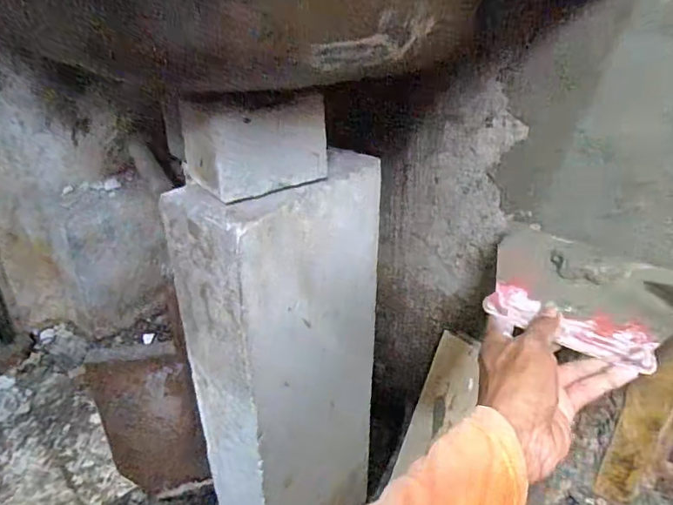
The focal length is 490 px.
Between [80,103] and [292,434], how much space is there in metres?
0.894

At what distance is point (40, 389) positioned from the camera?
39.67 inches

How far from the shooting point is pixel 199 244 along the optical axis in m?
0.403

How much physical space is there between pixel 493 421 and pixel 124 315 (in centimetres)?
106.2

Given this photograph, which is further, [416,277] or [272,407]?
[416,277]

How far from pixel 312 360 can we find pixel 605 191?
342 mm

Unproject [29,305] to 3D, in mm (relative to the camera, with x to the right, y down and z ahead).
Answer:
(-714, 122, 1130)

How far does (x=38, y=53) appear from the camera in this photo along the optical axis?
3.148 feet

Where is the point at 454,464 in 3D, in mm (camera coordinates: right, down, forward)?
(75, 135, 310)

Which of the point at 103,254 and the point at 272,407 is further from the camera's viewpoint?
the point at 103,254

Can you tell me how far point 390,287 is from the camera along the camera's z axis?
0.787 m

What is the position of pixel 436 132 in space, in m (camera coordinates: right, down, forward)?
(0.124, -0.148, 0.602)

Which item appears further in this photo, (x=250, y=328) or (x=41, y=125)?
(x=41, y=125)

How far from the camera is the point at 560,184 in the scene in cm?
51.3

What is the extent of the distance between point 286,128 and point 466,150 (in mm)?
269

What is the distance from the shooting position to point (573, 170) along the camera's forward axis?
500 mm

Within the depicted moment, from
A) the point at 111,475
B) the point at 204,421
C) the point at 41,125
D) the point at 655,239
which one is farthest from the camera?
the point at 41,125

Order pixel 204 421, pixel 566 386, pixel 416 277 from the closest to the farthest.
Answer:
pixel 566 386
pixel 204 421
pixel 416 277

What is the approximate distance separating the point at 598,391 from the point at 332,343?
0.856 ft

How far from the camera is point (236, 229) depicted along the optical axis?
0.371 m

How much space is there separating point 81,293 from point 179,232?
85.6 cm

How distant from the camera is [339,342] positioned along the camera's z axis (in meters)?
0.551

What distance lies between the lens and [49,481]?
83.6 centimetres
